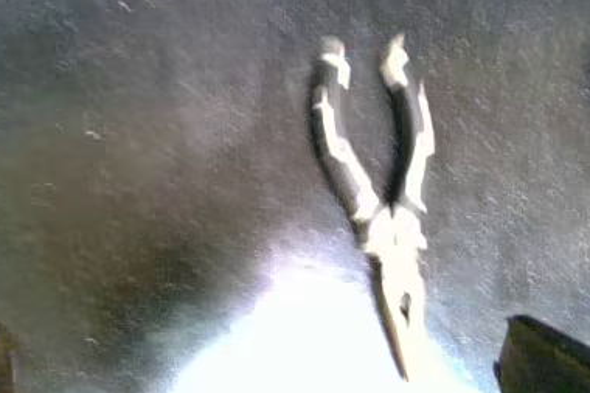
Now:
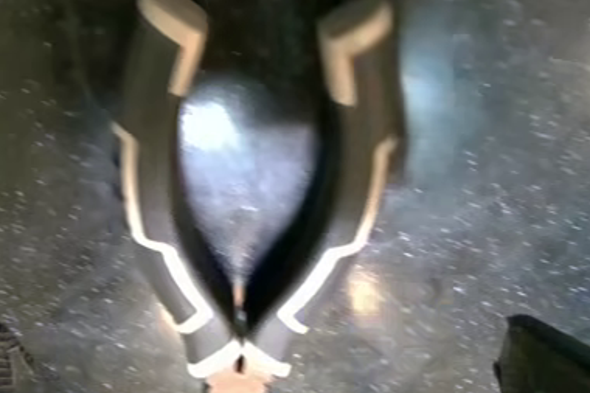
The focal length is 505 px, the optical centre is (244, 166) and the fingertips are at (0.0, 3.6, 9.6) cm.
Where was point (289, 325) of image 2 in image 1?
[413, 199]
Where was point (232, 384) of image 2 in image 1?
[395, 258]
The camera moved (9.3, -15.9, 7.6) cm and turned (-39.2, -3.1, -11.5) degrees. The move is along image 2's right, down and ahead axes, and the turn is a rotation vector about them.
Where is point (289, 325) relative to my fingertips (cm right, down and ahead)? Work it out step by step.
Match in image 1: (413, 199)
Lens distortion: small
With the camera's turn undone = (413, 199) rotated by (39.2, 3.1, 11.5) degrees = (510, -145)
Disparity in y = -145 − 325 = -470 px
Pixels from centre = -145 − 166 = -311 px
Depth = (focal length × move down − pixels from centre × move ahead) / disparity = (505 × (-15.9) − (-311) × 7.6) / (-470) = (-8029.5 − (-2363.6)) / (-470) = -5665.9 / (-470) = 12.1 cm
Right of the camera = (x − centre x) × depth / focal length = (289 − 244) × 12.1 / 505 = 1.1 cm
Down from the camera = (y − centre y) × depth / focal length = (325 − 166) × 12.1 / 505 = 3.8 cm
From the fingertips = (right, down, depth) − fingertips = (1.1, 3.8, 12.1) − (0.0, 3.6, 9.6) = (1.1, 0.2, 2.5) cm
Would the fingertips close on that exact spot? no
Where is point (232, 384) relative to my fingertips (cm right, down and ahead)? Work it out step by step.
Match in image 1: (395, 258)
Lens distortion: small
With the camera's turn undone = (395, 258) rotated by (39.2, 3.1, 11.5) degrees = (457, -73)
Disparity in y = -73 − 384 = -457 px
Pixels from centre = -73 − 166 = -239 px
Depth = (focal length × move down − pixels from centre × move ahead) / disparity = (505 × (-15.9) − (-239) × 7.6) / (-457) = (-8029.5 − (-1816.4)) / (-457) = -6213.1 / (-457) = 13.6 cm
Right of the camera = (x − centre x) × depth / focal length = (232 − 244) × 13.6 / 505 = -0.3 cm
Down from the camera = (y − centre y) × depth / focal length = (384 − 166) × 13.6 / 505 = 5.9 cm
From the fingertips = (right, down, depth) − fingertips = (-0.3, 5.9, 13.6) − (0.0, 3.6, 9.6) = (-0.3, 2.3, 4.0) cm
Would the fingertips close on that exact spot? no
